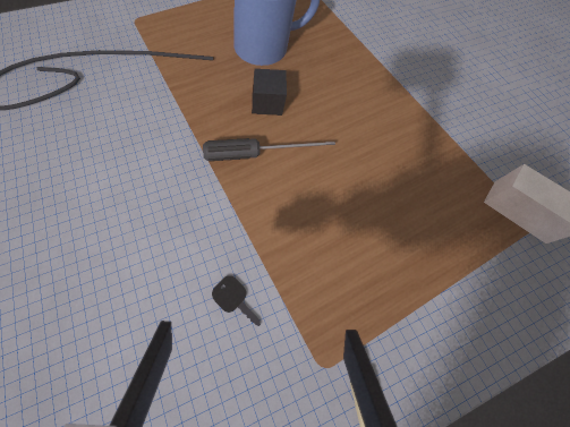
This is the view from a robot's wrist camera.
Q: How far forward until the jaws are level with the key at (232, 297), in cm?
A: Approx. 10.7 cm.
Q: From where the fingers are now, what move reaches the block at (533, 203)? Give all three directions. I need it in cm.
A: The block at (533, 203) is 24.2 cm to the right, 2.5 cm up and 15.1 cm forward.
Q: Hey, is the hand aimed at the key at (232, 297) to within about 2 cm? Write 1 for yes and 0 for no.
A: 0
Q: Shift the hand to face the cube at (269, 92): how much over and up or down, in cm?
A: Correction is 0.7 cm to the right and 12.5 cm up.
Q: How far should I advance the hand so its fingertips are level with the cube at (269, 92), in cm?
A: 20.4 cm in the pointing direction.
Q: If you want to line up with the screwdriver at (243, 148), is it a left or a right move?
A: Left.
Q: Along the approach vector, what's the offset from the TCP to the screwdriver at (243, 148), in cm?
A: 17.7 cm or so.
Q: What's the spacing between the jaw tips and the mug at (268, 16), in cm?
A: approx 30.2 cm
